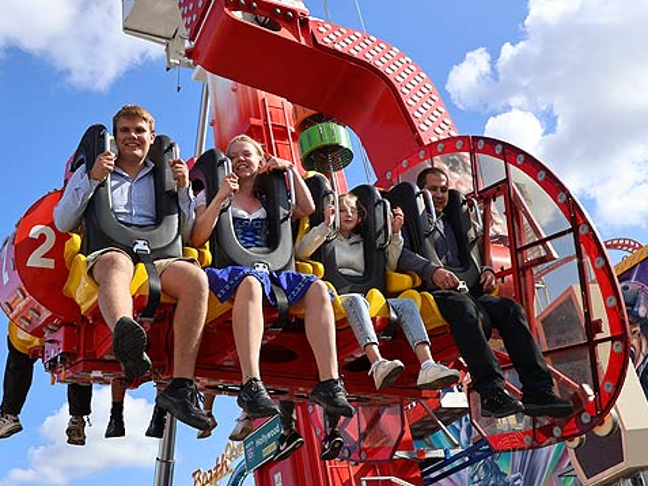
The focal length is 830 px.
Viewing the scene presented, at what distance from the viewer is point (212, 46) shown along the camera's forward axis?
552 centimetres

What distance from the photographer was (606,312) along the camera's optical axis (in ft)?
13.1

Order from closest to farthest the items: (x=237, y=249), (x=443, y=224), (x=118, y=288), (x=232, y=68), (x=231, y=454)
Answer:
(x=118, y=288) → (x=237, y=249) → (x=443, y=224) → (x=232, y=68) → (x=231, y=454)

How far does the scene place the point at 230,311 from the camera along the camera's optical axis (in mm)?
3677

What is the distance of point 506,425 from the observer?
444cm

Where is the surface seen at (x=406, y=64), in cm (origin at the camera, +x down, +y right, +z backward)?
(-127, 59, -593)

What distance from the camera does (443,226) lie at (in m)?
4.57

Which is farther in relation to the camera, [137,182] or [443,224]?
[443,224]

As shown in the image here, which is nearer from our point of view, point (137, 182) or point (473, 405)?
point (137, 182)

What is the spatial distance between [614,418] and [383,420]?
1357 mm

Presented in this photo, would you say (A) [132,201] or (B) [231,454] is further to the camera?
(B) [231,454]

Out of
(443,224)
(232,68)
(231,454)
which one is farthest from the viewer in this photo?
(231,454)

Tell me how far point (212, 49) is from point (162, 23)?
18.5 feet

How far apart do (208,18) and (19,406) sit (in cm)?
274

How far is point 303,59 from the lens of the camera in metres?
5.71

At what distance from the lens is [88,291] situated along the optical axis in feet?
11.1

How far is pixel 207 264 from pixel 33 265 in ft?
2.46

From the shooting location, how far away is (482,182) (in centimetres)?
462

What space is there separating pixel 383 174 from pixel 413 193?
3.30 feet

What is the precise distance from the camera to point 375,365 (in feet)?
11.7

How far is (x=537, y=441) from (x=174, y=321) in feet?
6.45

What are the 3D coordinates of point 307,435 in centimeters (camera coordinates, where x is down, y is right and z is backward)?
(193, -16, -842)

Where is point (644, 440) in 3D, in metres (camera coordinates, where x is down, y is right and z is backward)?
(1.15, 1.87, -4.91)
